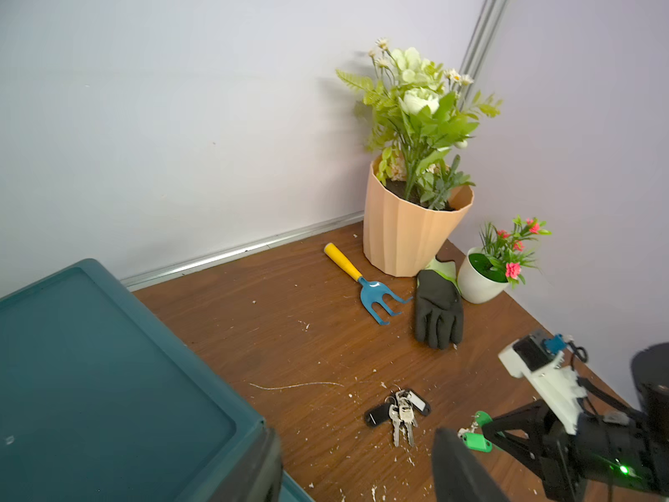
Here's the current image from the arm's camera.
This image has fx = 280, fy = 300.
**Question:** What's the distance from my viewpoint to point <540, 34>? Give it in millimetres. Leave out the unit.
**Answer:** 477

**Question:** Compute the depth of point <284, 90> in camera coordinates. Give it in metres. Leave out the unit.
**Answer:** 0.444

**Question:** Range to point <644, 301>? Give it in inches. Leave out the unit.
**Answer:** 17.4

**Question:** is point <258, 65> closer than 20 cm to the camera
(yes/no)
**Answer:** no

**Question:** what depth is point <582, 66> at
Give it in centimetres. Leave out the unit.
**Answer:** 44.2

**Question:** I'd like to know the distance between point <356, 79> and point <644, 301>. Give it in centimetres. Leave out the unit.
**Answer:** 59.3

